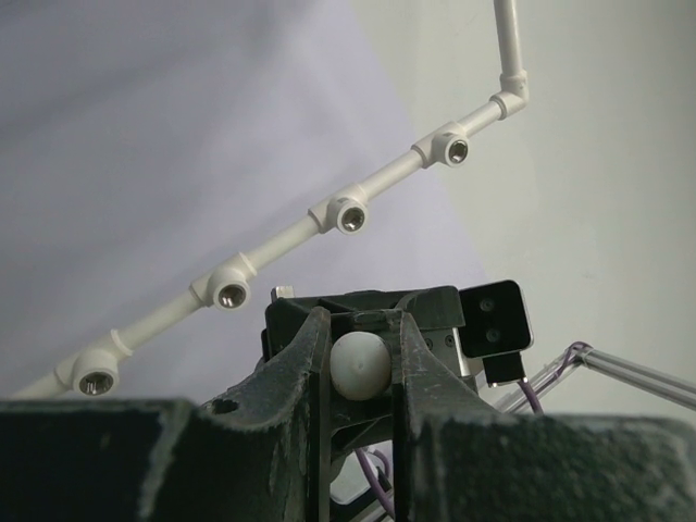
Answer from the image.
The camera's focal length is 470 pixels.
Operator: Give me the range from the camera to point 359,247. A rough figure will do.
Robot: 89 centimetres
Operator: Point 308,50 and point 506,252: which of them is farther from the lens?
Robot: Point 506,252
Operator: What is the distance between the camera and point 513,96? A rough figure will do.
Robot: 57 centimetres
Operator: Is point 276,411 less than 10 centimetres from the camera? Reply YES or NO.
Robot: YES
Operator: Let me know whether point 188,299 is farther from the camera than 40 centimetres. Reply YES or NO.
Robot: YES
